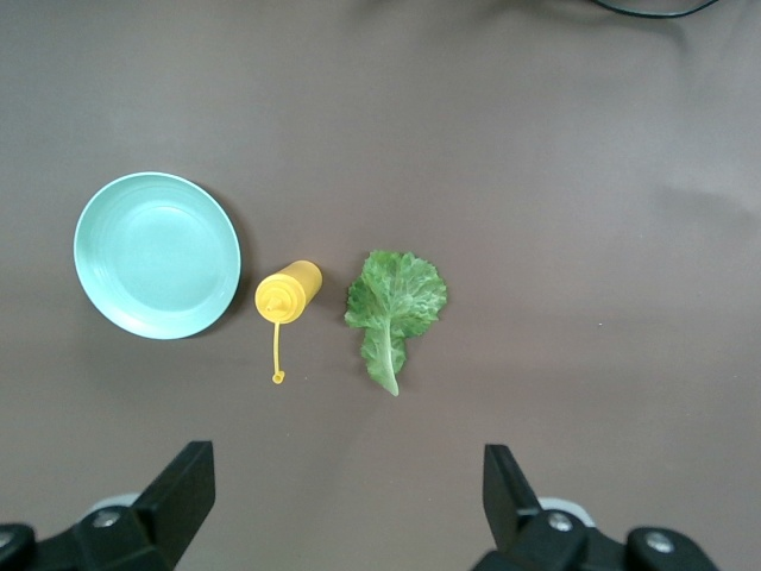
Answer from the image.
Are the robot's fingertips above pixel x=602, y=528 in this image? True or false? true
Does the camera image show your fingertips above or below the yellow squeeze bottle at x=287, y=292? below
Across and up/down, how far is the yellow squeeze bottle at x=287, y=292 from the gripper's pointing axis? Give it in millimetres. 75 millimetres left / 25 millimetres up
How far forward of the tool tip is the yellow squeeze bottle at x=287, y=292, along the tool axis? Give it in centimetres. 26.7 centimetres
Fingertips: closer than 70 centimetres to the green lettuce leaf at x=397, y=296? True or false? true
